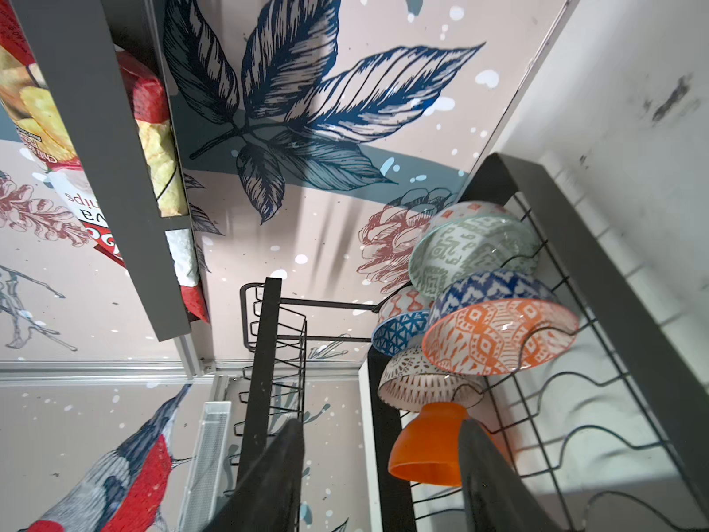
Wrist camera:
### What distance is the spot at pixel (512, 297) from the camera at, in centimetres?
18.6 centimetres

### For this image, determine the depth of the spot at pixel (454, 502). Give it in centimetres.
34.0 centimetres

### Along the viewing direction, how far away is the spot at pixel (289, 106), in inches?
14.5 inches

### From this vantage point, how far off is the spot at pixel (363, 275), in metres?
0.604 metres

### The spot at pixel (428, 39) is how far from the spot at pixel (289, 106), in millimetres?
175 millimetres

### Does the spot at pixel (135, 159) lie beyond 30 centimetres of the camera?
No

